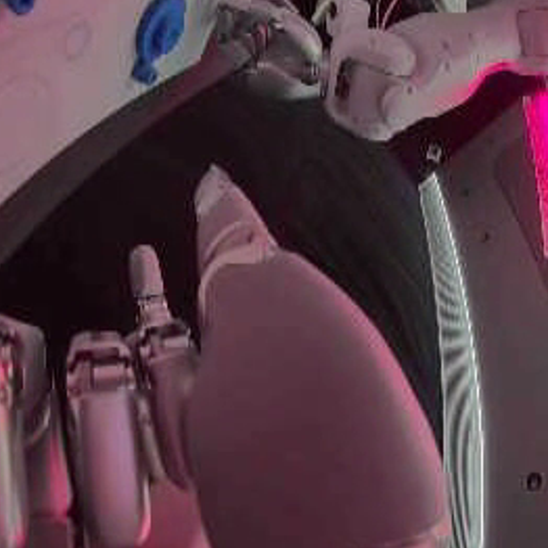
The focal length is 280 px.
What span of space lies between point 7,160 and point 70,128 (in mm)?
69

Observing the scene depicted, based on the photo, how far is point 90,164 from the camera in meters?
0.283

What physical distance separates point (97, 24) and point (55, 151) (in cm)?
9.5

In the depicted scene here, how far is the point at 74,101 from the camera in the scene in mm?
175

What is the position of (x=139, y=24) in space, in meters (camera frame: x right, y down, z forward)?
(-0.108, -0.178, 0.191)

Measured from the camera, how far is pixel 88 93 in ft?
0.614

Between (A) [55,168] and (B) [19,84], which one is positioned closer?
(B) [19,84]

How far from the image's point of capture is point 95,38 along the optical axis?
6.08 inches

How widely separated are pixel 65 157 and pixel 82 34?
4.92 inches

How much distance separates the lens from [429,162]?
2725 millimetres

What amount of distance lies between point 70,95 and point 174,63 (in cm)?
18.1

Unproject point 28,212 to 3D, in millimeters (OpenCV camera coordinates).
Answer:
(-233, -55, 202)

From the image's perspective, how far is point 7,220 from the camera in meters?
0.173

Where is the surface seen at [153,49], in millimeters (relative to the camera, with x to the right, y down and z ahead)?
(-105, -172, 218)

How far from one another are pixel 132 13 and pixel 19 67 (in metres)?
0.106

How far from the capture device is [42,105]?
14.2cm

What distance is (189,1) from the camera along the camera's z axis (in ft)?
0.781

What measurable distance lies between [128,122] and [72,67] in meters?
0.171

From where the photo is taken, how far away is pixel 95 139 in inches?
10.25
